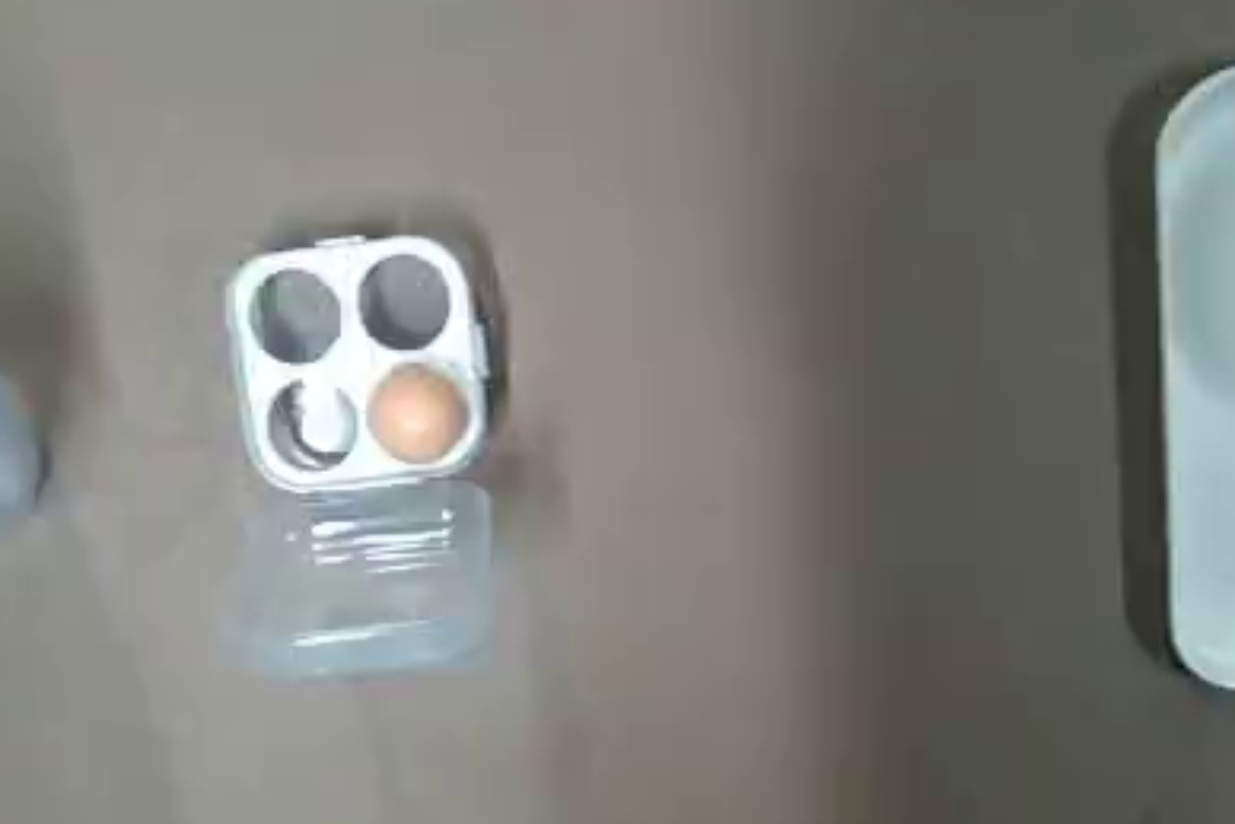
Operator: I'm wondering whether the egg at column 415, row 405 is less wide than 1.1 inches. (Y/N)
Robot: N
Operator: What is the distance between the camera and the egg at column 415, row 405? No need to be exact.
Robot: Approximately 20 inches
